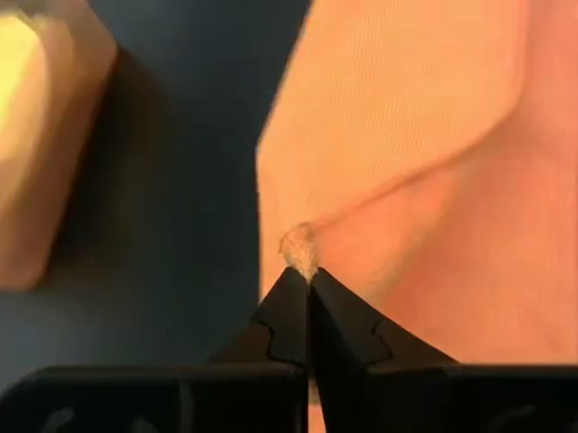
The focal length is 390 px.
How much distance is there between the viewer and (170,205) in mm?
260

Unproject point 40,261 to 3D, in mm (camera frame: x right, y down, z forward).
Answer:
(-189, 34, 286)

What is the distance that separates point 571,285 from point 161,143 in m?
0.255

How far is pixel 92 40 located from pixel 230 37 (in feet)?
0.402

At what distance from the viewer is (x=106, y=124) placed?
31.6cm

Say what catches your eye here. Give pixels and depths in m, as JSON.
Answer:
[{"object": "orange towel", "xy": [296, 250], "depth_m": 0.122}]

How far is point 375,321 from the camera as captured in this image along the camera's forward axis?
7.3 cm

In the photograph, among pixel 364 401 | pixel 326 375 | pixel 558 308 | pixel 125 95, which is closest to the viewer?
pixel 364 401

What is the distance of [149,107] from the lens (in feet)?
0.994

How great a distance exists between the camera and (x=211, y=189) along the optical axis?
0.825 ft

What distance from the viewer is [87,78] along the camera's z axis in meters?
0.316

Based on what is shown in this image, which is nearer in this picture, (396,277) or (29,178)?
(396,277)

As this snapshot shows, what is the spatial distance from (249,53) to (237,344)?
25.9 centimetres

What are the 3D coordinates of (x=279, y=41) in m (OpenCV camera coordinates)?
(-0.007, -0.123, 0.275)

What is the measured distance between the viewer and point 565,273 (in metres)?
0.167

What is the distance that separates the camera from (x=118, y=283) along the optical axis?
0.253 m

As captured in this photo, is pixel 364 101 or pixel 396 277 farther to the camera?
pixel 364 101

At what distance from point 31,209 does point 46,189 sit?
0.019 metres
